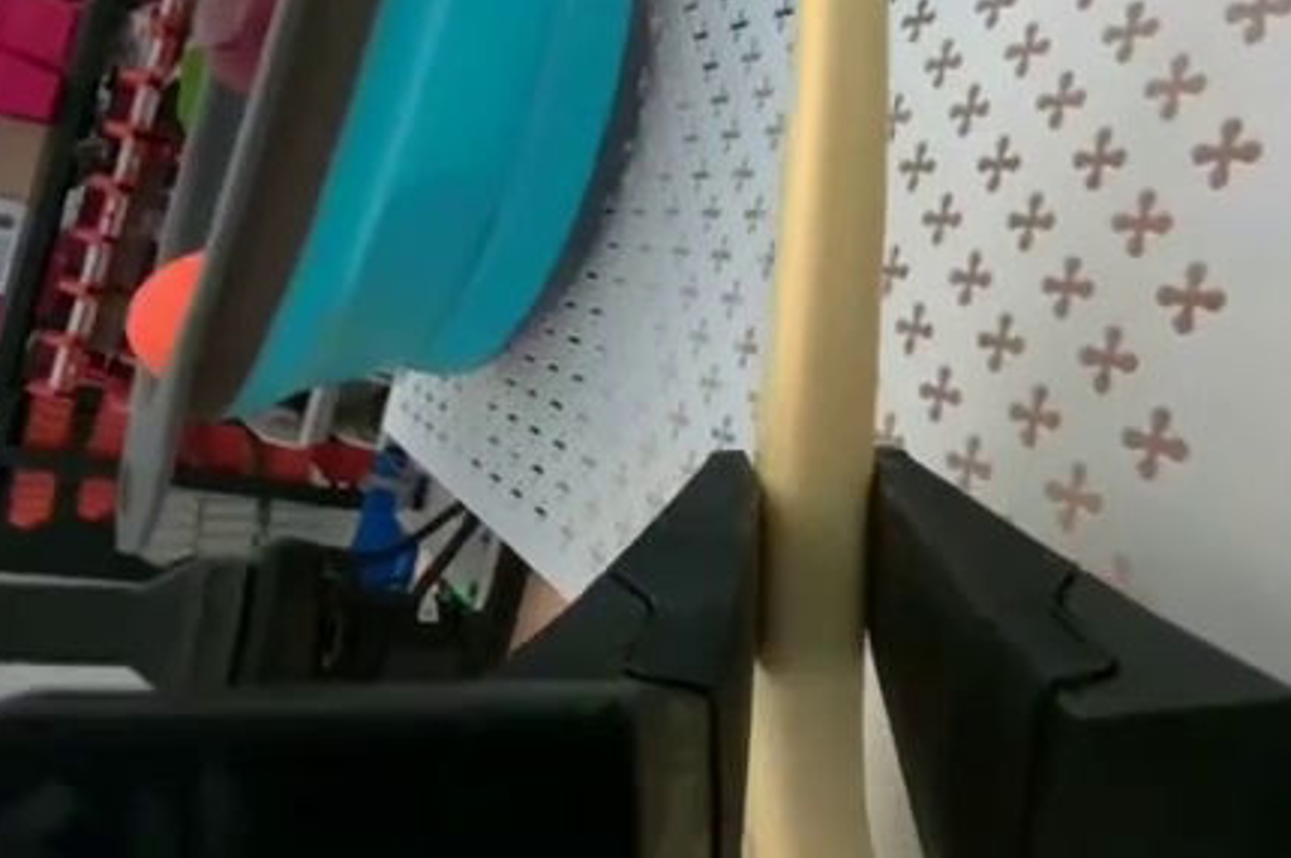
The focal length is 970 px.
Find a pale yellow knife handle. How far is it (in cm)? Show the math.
Location: (818, 382)
Endpoints: (764, 396), (875, 398)
Size in pixels = √((875 - 764)² + (398 - 396)²) = 111 px
True size ≈ 1.1 cm
Depth = focal length × true size / size in pixels = 970 × 1.1 / 111 = 9.6 cm
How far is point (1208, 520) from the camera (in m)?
0.094
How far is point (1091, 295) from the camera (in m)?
0.111
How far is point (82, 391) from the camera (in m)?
2.034
